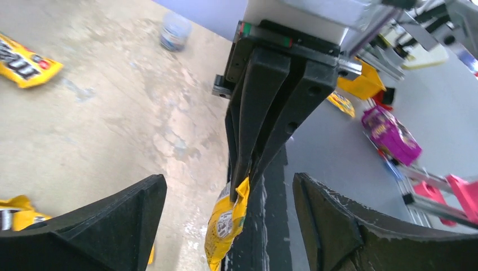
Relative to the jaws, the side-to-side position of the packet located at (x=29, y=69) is 0.280 meters to the left.
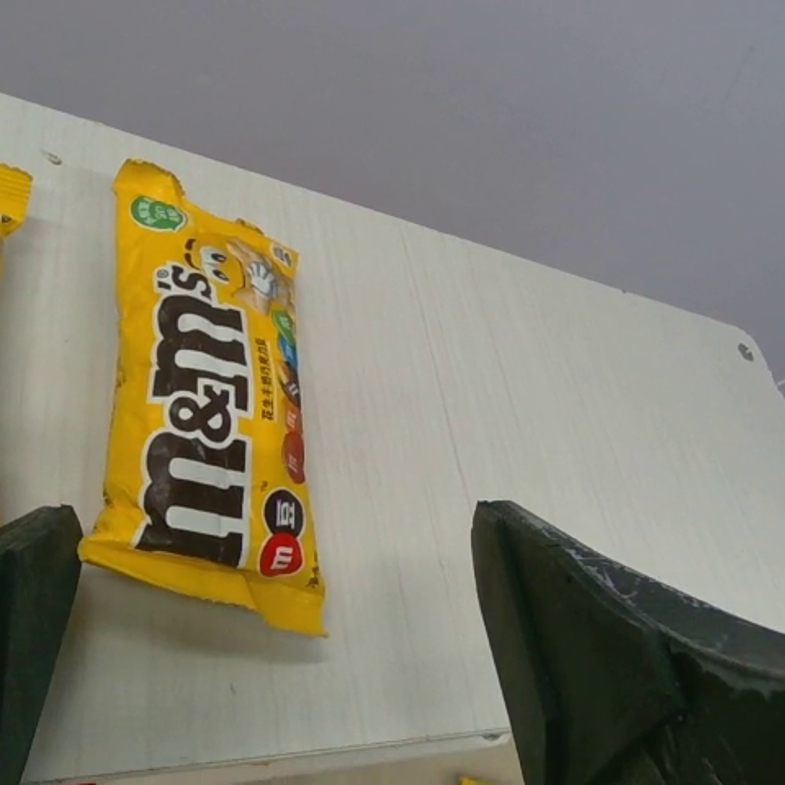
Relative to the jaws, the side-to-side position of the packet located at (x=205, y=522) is 0.016 meters to the left.
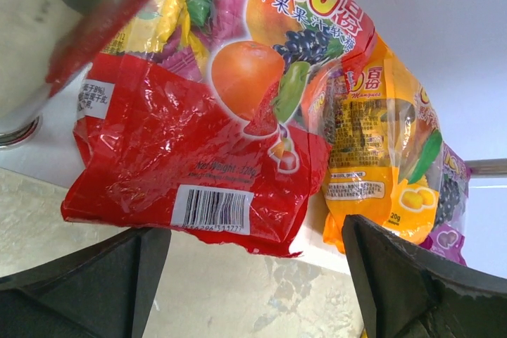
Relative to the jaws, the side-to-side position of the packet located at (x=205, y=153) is 0.017 meters to the left.
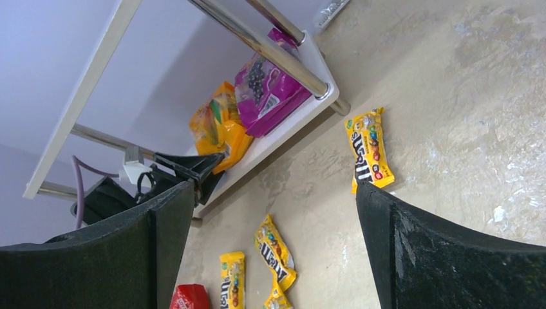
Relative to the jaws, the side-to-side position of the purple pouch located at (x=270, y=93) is 0.012 meters to the left.
